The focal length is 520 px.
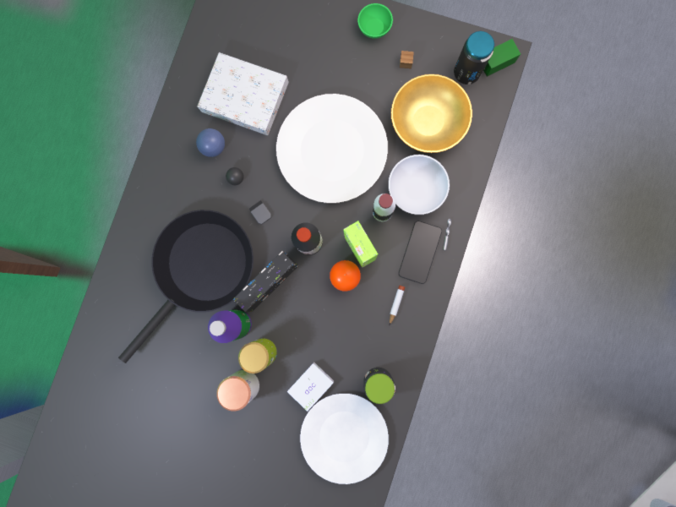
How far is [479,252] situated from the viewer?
7.086 ft

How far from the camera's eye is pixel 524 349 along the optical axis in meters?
2.118

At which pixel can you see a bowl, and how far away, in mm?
[418, 184], 1256 mm

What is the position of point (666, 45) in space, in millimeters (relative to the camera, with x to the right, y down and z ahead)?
(1389, -881, 2211)

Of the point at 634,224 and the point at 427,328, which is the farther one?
the point at 634,224

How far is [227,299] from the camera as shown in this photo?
1223 mm

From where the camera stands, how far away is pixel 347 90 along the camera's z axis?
1.287 meters

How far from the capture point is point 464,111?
1240mm

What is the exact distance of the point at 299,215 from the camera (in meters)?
1.263

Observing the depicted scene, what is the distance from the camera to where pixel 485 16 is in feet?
7.381

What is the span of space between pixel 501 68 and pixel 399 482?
1602 mm

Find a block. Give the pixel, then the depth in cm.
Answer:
(502,57), 123.3 cm

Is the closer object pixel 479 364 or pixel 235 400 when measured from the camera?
pixel 235 400

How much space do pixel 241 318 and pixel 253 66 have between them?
0.604 meters

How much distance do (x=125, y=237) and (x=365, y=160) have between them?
613 millimetres

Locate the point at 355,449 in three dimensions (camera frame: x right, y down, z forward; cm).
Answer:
(4.0, 45.1, 120.5)

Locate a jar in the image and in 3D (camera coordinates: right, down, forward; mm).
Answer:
(474, 57), at (299, -428, 1144)

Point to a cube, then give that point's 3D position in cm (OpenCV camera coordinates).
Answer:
[406,59], at (16.6, -46.7, 125.8)

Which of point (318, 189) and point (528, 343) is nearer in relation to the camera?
point (318, 189)

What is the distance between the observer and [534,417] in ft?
6.866

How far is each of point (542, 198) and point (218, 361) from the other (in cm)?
154.5
